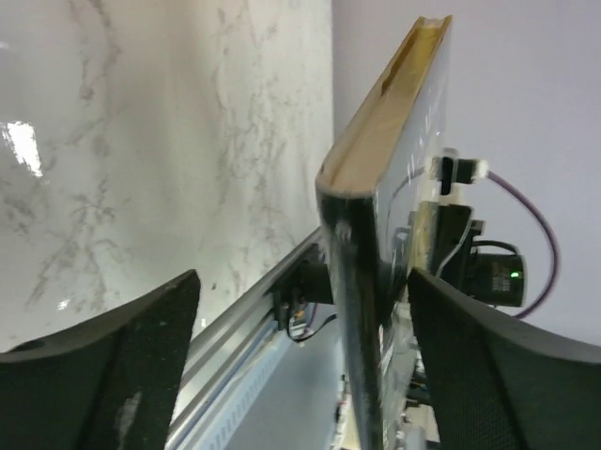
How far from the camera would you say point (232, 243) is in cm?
38.0
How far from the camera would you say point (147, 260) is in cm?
26.3
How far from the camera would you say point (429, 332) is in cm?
11.8
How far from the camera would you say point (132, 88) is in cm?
24.1
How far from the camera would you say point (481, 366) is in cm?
8.3
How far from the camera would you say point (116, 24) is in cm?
22.5
